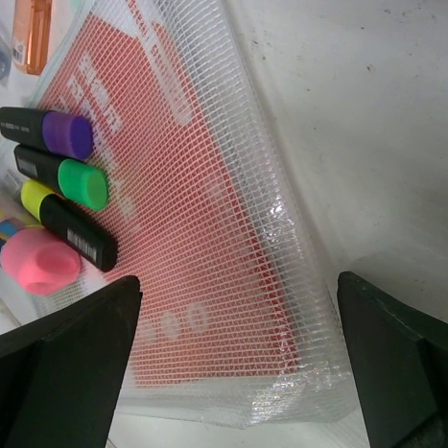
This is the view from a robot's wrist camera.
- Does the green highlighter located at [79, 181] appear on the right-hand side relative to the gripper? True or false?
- False.
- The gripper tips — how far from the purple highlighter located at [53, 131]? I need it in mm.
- Around 162 mm, I'd say.
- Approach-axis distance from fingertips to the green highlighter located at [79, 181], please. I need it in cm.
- Roughly 8.7 cm.
